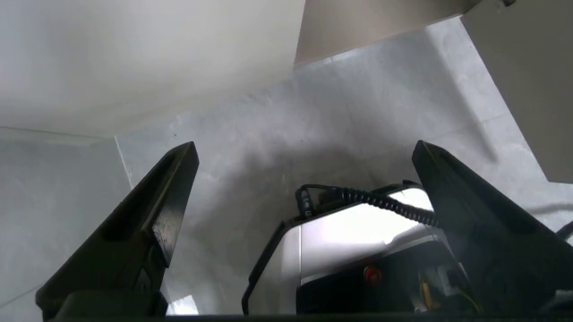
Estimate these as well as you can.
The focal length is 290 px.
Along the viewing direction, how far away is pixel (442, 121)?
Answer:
Maybe 72.2 centimeters.
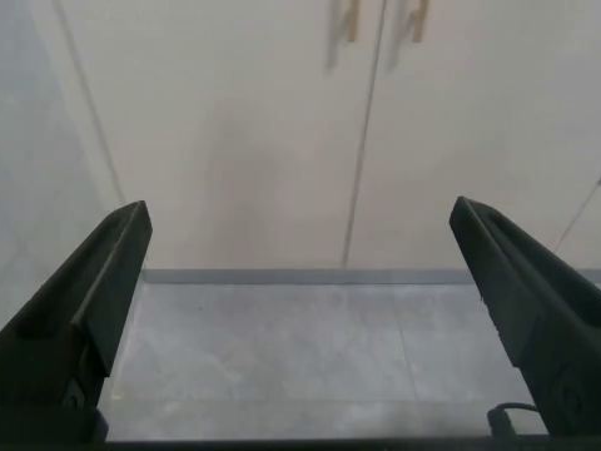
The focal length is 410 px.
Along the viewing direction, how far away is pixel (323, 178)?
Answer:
Maybe 68.2 centimeters.
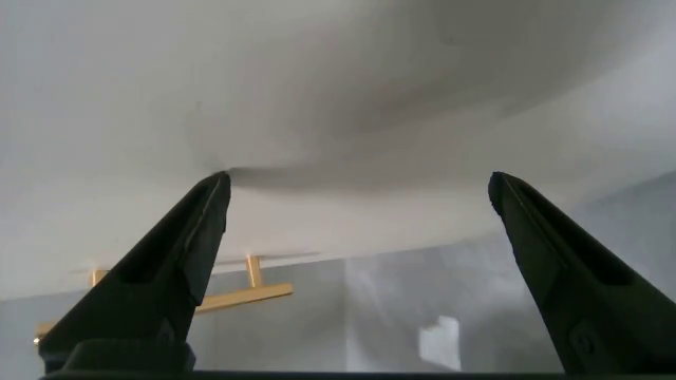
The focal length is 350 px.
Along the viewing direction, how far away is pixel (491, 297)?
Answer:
Maybe 71.4 centimeters.
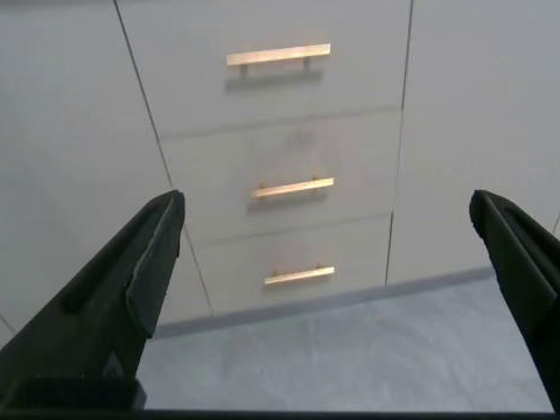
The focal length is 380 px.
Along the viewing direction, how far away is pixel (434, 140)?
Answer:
Maybe 68.1 centimeters.
